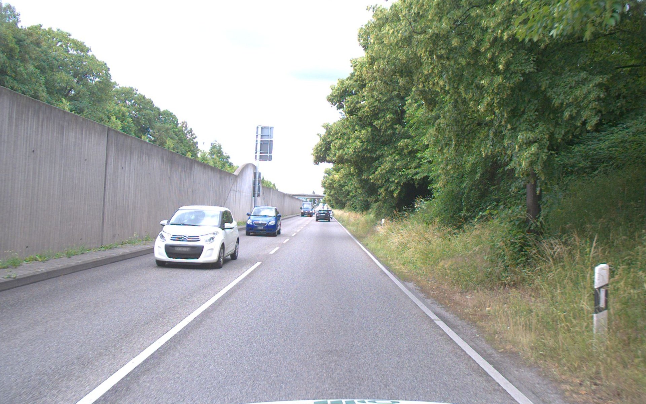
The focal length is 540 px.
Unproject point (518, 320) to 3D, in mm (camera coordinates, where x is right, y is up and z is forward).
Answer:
(2449, -1490, 6999)

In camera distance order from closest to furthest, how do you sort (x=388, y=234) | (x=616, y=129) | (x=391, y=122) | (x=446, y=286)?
(x=446, y=286) → (x=616, y=129) → (x=388, y=234) → (x=391, y=122)

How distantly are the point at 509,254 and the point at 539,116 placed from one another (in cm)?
282

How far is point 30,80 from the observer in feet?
176

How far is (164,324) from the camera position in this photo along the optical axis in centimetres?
686

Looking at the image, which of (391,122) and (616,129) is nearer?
(616,129)

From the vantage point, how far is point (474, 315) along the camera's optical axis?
7704 millimetres

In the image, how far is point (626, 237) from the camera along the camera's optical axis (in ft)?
29.7

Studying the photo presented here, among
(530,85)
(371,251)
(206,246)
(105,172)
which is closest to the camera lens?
(530,85)

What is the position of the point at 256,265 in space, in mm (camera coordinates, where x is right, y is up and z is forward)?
(-1926, -1708, 14507)

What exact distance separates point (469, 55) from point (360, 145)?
19356 mm

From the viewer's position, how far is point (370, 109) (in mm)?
28132

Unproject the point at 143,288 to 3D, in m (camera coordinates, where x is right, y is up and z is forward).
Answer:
(-3.32, -1.54, 9.74)

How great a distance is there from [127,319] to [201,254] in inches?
255

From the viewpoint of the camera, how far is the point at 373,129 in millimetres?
30444

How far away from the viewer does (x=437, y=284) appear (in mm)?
11460

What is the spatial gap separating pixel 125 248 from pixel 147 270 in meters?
4.31

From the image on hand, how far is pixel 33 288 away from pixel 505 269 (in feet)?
28.0

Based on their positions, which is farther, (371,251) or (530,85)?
(371,251)

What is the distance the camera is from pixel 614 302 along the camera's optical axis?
18.6 ft

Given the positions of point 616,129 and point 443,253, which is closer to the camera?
point 443,253

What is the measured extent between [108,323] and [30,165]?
620cm

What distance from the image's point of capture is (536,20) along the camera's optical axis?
194 inches
